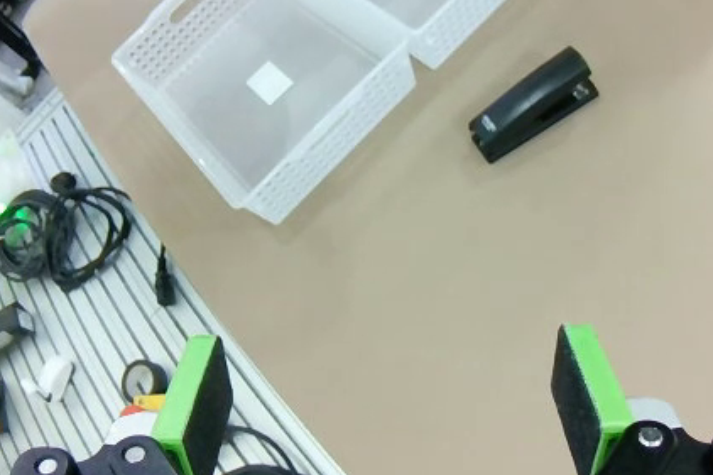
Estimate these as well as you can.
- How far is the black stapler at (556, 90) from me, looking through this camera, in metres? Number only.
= 0.49
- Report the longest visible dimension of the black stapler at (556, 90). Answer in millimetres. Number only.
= 114
